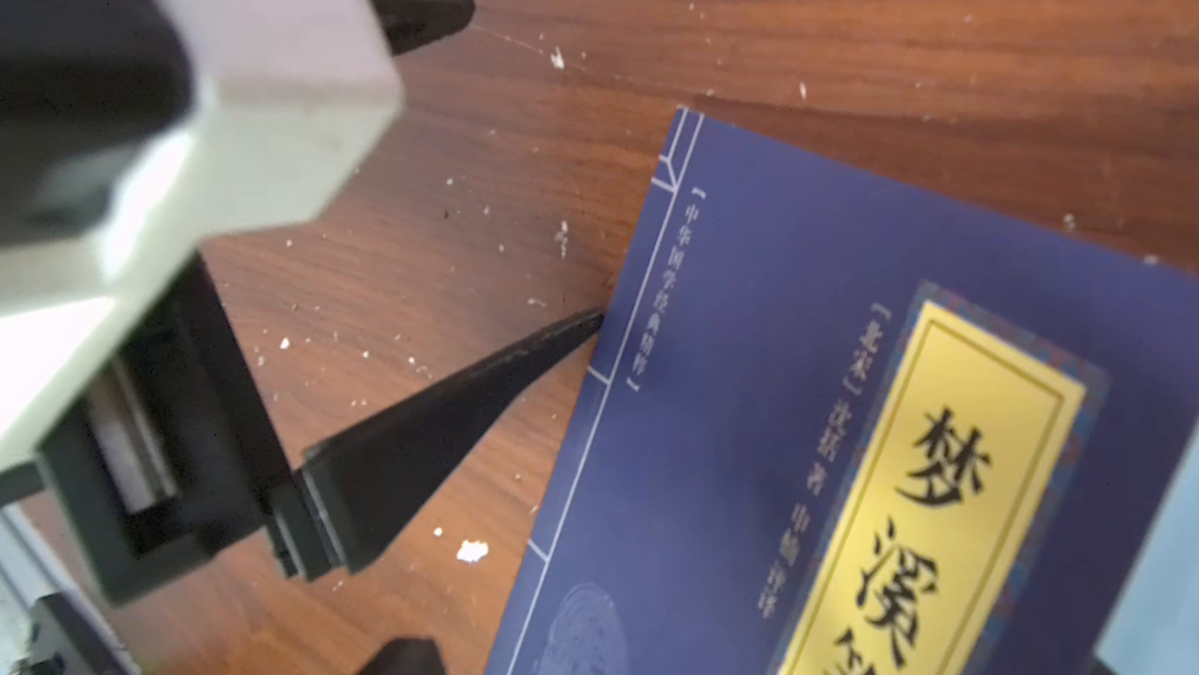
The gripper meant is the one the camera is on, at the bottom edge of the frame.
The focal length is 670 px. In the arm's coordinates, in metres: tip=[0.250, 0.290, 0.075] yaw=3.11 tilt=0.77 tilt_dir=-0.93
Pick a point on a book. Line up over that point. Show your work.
Book: pixel (894, 392)
Where the gripper would land: (806, 599)
Offset right in the picture ≈ 0.016 m
Offset up in the picture ≈ 0.035 m
Picture right, in the arm's axes = (cos(yaw), sin(yaw)) = (cos(3.11), sin(3.11)) = (-1.000, 0.032)
Picture up, in the arm's axes = (-sin(yaw), cos(yaw)) = (-0.032, -1.000)
Move = offset right × picture right + offset up × picture up = 0.016 × (-1.000, 0.032) + 0.035 × (-0.032, -1.000) = (-0.017, -0.034) m
New position = tip + move = (0.250, 0.290) + (-0.017, -0.034) = (0.233, 0.256) m
Distance to move = √((-0.017)² + (-0.034)²) = 0.038 m
Lined up before moving (within 0.02 m)? 0.038 ≥ 0.02, so no
